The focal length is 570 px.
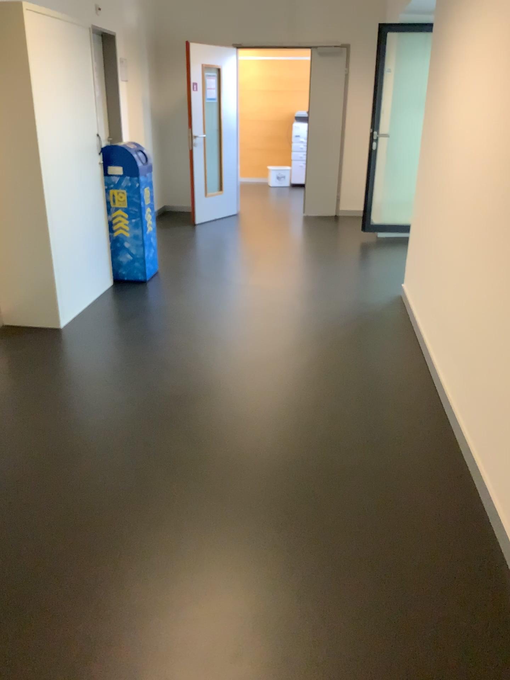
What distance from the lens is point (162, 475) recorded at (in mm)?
2299

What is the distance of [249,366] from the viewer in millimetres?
3248

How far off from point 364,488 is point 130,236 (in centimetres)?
305

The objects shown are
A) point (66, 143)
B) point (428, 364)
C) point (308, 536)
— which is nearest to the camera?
point (308, 536)

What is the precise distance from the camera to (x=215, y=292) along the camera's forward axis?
4465 mm

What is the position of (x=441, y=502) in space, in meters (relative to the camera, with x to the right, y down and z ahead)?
(0.70, 0.64, 2.16)

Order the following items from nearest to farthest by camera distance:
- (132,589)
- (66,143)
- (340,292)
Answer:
(132,589), (66,143), (340,292)

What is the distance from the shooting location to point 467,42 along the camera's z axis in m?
2.83

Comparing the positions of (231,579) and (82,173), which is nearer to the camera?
(231,579)

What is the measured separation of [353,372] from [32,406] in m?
1.69

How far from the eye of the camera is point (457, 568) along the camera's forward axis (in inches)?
73.0

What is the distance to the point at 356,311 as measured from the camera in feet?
13.4

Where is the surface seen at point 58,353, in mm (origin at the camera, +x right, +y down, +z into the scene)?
(-1157, 123, 3402)

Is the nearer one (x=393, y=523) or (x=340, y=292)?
(x=393, y=523)

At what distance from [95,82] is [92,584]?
366cm

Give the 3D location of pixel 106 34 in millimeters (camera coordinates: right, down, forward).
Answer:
(-1146, -2313, 4461)

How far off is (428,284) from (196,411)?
5.44ft

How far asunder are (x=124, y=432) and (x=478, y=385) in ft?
5.05

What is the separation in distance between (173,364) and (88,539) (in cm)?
143

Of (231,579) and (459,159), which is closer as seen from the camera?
(231,579)

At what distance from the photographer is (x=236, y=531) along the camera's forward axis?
2.00 m

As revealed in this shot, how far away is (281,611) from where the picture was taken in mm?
1695

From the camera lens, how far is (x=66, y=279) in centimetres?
379
